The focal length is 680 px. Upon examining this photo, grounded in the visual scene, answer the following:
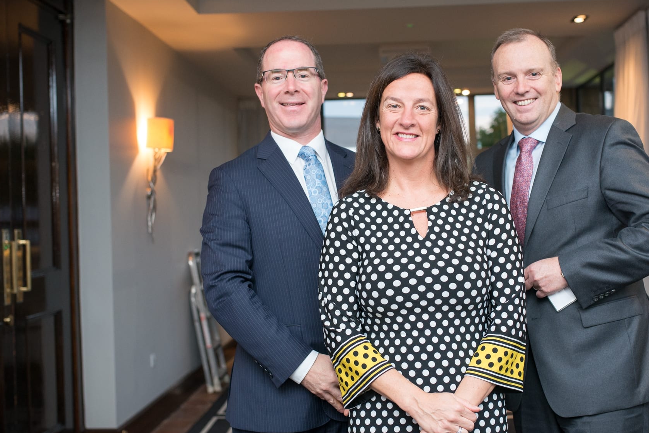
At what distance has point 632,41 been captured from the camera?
497 centimetres

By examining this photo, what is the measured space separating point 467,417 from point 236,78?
243 inches

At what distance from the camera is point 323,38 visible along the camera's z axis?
553 centimetres

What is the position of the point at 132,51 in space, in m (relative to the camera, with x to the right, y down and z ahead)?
(-1.32, -1.14, 4.72)

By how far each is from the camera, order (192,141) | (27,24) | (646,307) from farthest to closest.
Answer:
(192,141) → (27,24) → (646,307)

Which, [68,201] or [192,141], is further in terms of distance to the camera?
[192,141]

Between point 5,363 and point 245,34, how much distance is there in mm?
2993

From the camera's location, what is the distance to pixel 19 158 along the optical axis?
364 cm

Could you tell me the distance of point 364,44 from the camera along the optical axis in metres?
6.24

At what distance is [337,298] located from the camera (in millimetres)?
1567

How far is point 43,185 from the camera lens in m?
3.92

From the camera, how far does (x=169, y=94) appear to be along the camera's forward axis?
5635mm

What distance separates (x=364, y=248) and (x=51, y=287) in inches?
116

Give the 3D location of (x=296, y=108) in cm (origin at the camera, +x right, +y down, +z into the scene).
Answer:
(-8, -31, 193)

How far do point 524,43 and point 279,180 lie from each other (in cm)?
81

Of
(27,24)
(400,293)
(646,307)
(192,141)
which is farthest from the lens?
(192,141)

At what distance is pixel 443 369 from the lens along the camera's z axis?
4.99 feet

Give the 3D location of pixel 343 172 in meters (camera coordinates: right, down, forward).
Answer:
(0.06, -0.13, 2.07)

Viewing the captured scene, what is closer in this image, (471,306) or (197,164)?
(471,306)

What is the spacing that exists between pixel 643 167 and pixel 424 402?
910 millimetres

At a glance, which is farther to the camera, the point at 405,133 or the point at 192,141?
the point at 192,141

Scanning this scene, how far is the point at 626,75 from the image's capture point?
5133mm

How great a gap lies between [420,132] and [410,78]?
138mm
